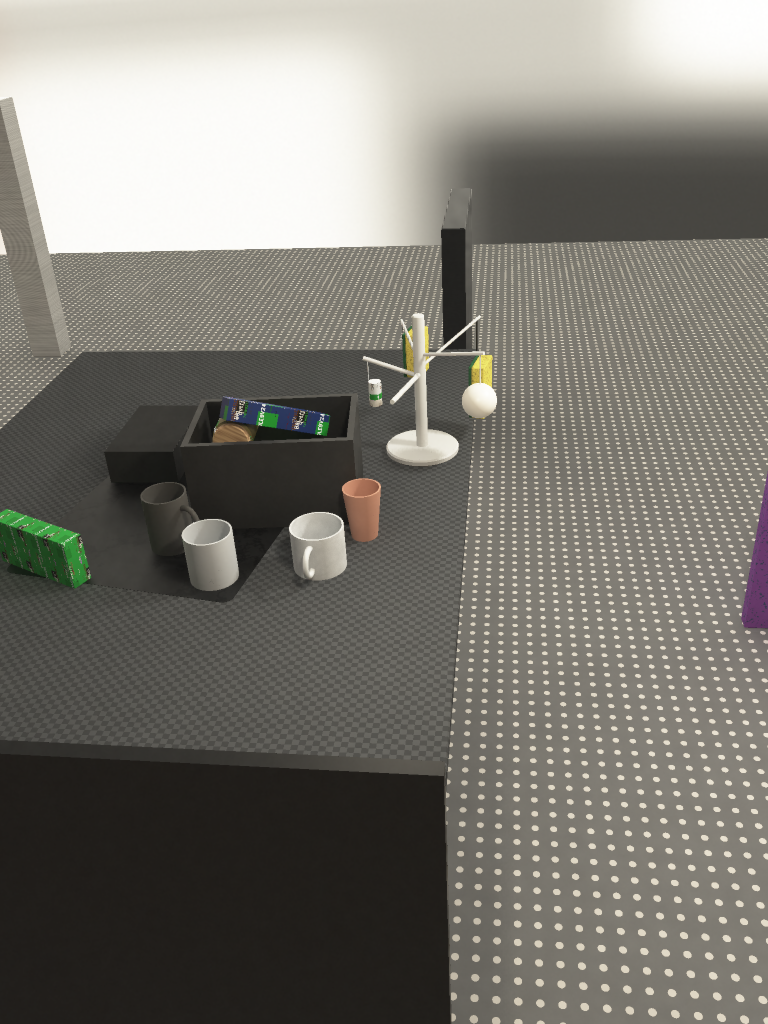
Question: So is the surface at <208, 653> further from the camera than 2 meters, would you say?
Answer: no

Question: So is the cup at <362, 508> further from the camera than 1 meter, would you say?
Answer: yes

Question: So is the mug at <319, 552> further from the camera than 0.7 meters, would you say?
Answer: yes

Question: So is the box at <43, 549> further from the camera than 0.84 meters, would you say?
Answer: yes

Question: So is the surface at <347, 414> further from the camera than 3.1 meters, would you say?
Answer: no

